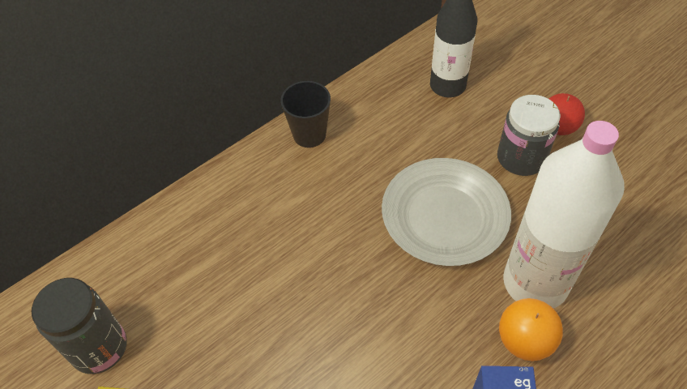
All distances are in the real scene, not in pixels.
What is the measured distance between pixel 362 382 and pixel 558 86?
0.590 metres

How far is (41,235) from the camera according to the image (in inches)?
54.86

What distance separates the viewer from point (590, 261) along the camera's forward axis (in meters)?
0.927

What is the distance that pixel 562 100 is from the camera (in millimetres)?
1014

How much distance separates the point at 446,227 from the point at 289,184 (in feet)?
0.791

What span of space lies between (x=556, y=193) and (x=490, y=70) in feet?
1.571

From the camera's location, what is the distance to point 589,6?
121.5 cm

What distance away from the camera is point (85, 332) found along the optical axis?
77.0 cm

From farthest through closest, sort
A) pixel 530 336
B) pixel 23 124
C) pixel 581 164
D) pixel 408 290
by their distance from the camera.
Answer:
pixel 23 124 → pixel 408 290 → pixel 530 336 → pixel 581 164

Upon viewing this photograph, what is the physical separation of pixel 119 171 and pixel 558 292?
95.4cm

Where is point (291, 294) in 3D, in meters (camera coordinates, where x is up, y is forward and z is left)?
(-0.134, 0.912, 0.070)

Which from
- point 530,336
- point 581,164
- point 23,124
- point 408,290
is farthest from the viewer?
point 23,124

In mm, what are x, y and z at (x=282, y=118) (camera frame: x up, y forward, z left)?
(121, 1088, 98)

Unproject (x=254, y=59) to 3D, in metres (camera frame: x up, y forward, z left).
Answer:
(0.295, 1.486, 0.194)

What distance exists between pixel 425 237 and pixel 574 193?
11.58 inches

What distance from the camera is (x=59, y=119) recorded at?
1.236 meters

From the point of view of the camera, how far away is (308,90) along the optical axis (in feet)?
3.378

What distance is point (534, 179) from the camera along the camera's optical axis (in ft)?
3.303

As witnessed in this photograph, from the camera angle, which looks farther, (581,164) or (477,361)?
(477,361)

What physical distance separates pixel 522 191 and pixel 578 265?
21.8cm

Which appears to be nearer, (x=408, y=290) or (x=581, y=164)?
(x=581, y=164)

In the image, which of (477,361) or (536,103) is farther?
(536,103)

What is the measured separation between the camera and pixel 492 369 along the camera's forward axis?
0.655m
